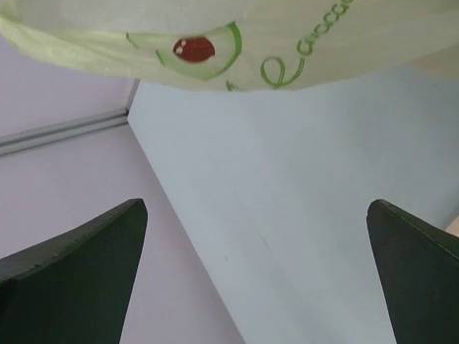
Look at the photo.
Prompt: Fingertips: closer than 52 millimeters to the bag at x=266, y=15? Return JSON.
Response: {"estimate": false}

